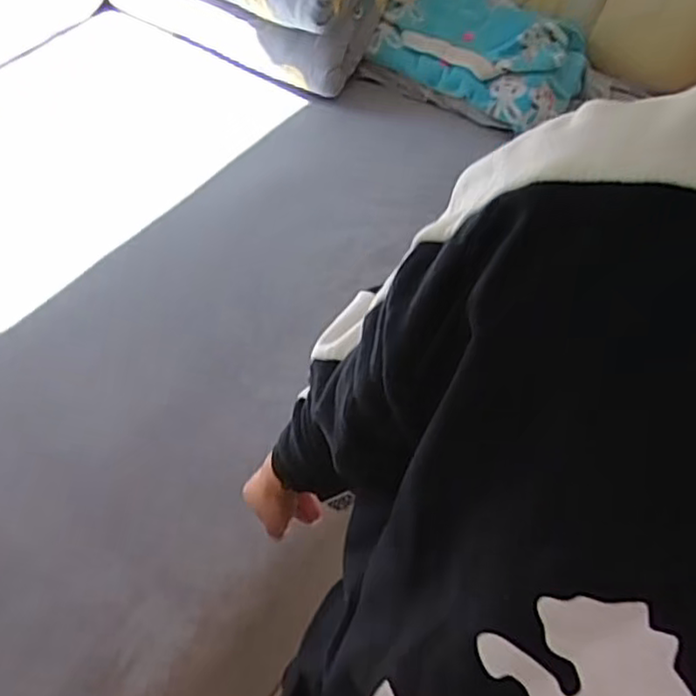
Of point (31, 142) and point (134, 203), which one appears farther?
point (134, 203)

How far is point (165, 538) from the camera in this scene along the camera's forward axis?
3.029ft

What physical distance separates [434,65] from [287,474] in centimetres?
107.8

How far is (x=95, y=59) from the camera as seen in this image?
5.044ft

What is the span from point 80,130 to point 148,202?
0.847 feet

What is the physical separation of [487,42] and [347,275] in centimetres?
56.4

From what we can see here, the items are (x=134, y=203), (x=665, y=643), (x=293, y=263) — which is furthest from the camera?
(x=134, y=203)

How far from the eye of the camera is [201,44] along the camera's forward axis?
149.6 centimetres

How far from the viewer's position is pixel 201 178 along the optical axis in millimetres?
1780

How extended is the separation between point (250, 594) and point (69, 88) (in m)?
1.239

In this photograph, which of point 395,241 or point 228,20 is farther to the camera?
point 228,20

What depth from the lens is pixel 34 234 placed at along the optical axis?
1.667m

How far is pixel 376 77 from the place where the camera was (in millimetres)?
1423

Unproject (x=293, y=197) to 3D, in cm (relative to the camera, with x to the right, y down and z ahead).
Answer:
(-10.6, -28.8, 128.4)

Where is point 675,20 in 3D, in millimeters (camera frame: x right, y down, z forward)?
(683, -686, 1431)

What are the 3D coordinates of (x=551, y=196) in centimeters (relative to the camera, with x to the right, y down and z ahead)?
(6.1, -4.6, 20.5)

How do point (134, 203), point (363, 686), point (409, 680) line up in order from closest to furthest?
point (409, 680)
point (363, 686)
point (134, 203)

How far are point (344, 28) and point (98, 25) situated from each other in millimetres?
609

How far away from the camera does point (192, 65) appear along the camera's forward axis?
1.564 metres

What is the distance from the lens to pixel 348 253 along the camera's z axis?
1220 mm

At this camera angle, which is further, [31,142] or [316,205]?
[31,142]

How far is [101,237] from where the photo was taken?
5.780ft

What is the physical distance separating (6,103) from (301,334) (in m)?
0.942
